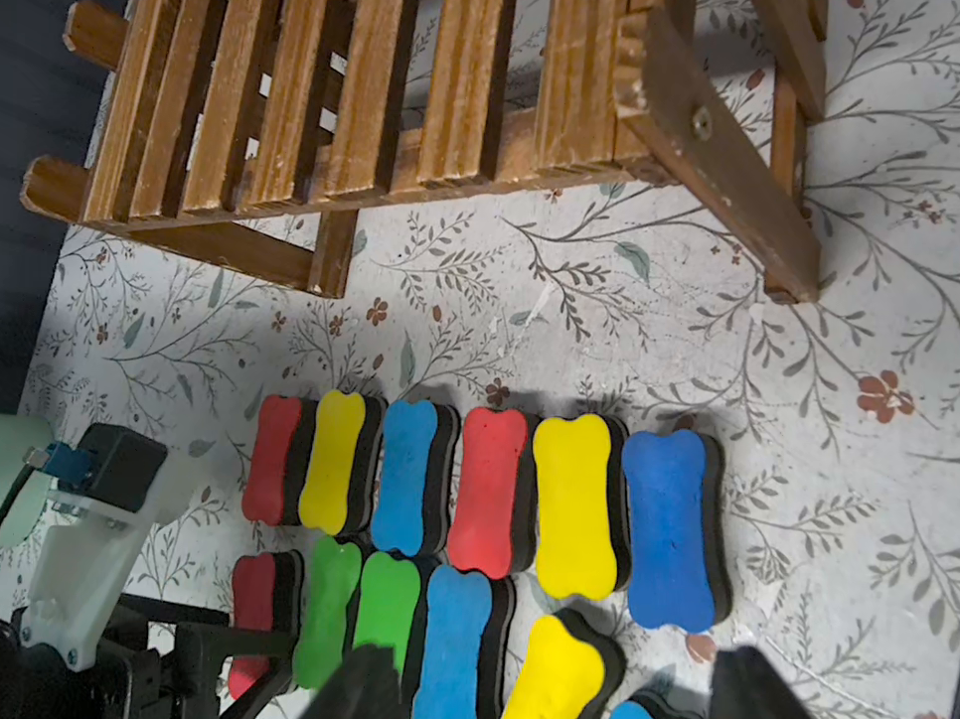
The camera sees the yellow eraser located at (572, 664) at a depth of 10.9 inches.
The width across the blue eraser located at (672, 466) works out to 1.4 inches.
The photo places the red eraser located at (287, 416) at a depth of 15.9 inches.
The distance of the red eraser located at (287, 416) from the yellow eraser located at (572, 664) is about 8.9 inches.
